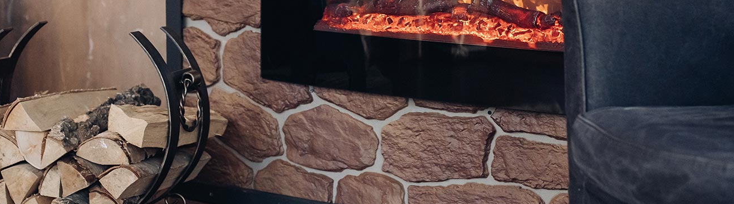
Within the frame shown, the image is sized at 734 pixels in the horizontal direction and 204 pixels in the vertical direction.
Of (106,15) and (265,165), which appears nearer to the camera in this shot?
(265,165)

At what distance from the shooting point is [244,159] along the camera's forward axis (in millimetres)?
2253

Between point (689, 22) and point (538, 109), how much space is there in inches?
21.0

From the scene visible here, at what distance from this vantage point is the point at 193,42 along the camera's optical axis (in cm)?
226

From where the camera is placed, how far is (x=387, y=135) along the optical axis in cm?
201

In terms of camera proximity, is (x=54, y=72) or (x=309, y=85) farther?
(x=54, y=72)

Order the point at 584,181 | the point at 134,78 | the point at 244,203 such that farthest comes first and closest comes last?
the point at 134,78 → the point at 244,203 → the point at 584,181

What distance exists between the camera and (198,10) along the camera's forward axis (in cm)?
222

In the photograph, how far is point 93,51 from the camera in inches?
108

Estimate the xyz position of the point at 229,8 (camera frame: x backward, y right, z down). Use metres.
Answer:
(-2.18, -0.36, -0.24)

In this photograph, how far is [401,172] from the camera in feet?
6.61

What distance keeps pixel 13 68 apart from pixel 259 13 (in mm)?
663

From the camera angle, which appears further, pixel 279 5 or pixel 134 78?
pixel 134 78

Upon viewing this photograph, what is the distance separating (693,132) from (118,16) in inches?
79.6

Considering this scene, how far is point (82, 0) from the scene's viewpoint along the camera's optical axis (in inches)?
108

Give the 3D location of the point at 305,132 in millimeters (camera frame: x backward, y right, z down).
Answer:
(-2143, -159, 79)

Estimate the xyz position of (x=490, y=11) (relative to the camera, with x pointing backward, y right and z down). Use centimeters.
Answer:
(-184, 27, -20)

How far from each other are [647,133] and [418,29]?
95cm

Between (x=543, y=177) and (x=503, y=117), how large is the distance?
0.53ft

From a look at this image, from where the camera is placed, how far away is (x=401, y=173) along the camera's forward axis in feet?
6.61

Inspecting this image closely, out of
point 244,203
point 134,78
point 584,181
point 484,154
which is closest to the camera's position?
point 584,181

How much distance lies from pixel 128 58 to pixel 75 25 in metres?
0.29

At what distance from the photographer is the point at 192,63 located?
1975 millimetres
